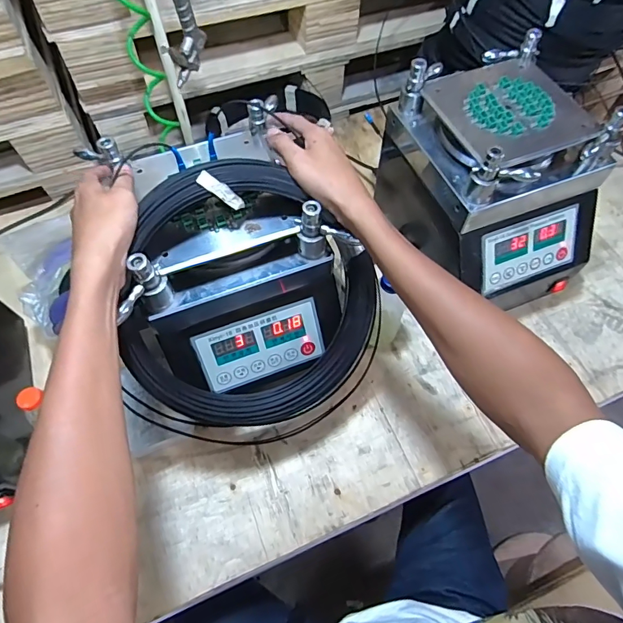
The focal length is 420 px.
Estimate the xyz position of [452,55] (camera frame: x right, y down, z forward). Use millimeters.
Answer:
(284, -514, 861)

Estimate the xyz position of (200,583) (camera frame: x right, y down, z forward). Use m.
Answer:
(-0.140, 0.342, 0.521)

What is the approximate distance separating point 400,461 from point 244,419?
0.801ft

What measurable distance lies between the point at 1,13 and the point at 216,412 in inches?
28.86

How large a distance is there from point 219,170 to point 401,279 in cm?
20.5

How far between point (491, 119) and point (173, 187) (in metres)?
0.392

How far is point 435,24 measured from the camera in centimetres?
96.4

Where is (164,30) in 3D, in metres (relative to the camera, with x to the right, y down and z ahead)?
(-0.244, -0.463, 0.713)

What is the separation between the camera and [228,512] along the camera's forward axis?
1.841 ft

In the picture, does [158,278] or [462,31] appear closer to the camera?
[158,278]

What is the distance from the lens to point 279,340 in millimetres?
525

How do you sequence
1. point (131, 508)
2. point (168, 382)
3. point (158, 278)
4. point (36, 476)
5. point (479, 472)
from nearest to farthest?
point (36, 476), point (131, 508), point (158, 278), point (168, 382), point (479, 472)

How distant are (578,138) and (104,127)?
83.0 centimetres

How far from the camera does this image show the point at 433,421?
0.620m

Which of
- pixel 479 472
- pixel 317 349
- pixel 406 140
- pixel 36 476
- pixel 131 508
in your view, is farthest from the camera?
pixel 479 472

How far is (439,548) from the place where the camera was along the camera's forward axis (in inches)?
24.25

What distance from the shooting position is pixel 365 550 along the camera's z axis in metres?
1.174

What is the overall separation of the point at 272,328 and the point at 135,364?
160 mm

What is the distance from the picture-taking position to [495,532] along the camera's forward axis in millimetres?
1115

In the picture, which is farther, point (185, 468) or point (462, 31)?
point (462, 31)

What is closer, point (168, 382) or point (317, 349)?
point (168, 382)

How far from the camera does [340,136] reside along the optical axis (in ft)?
3.061

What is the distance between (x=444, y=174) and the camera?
54.3cm
